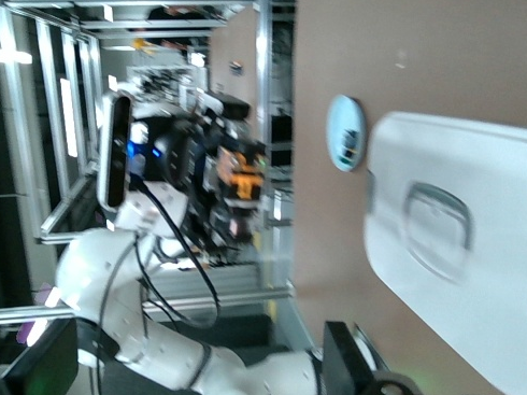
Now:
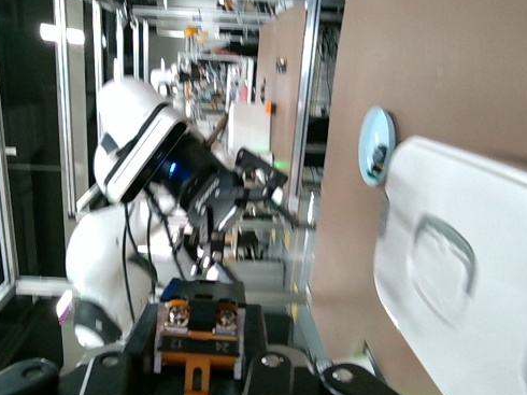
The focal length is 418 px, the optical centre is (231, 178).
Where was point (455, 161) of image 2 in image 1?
[438, 128]
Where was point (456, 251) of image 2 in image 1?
[450, 211]
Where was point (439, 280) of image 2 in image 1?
[435, 241]
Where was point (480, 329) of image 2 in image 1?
[483, 279]
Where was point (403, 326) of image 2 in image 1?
[404, 293]
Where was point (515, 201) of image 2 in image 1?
[503, 154]
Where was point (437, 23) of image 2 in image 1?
[392, 8]
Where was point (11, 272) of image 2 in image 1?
out of view
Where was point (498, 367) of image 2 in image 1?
[505, 310]
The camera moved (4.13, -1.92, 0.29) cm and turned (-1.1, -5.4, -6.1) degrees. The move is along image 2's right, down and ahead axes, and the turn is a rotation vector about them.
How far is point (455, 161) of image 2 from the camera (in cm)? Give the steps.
In image 1: (438, 128)
Lens distortion: small
Corrected for the turn = (438, 128) rotated by (1.1, 5.4, 6.1) degrees = (495, 143)
Disparity in x = 495 - 455 = 40 px
Pixels from centre = 495 - 231 = 264 px
Depth = (focal length * move right - pixels from centre * move ahead) / disparity = (418 * 4.13 - 264 * 0.29) / 40 = (1726.34 - 76.56) / 40 = 1649.78 / 40 = 41.2 cm
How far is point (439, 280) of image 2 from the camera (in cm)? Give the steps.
In image 1: (435, 241)
Lens distortion: small
Corrected for the turn = (435, 241) rotated by (1.1, 5.4, 6.1) degrees = (477, 260)
Disparity in x = 477 - 439 = 38 px
Pixels from centre = 477 - 231 = 246 px
Depth = (focal length * move right - pixels from centre * move ahead) / disparity = (418 * 4.13 - 246 * 0.29) / 38 = (1726.34 - 71.34) / 38 = 1655 / 38 = 43.6 cm
